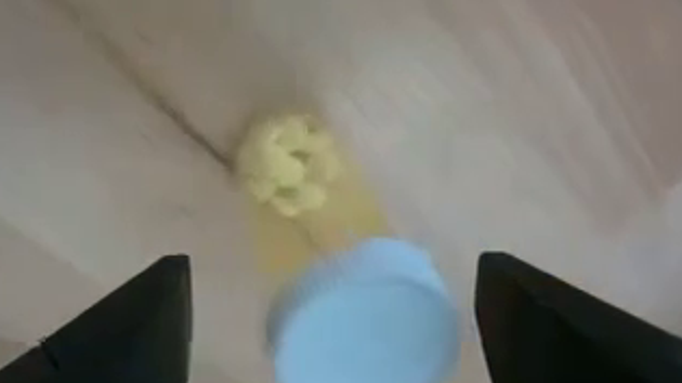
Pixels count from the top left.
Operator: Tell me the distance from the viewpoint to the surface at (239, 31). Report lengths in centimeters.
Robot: Somewhere near 13.2 centimeters.
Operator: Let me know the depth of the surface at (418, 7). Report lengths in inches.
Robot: Close to 5.4 inches.
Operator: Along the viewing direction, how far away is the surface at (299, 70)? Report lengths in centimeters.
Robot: It's roughly 13.8 centimeters from the lens.
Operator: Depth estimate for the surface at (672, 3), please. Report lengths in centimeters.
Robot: Approximately 15.0 centimeters.
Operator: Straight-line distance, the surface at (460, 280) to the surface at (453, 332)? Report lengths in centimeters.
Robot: ~7.5 centimeters
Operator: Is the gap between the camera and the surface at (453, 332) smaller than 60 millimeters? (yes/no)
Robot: no
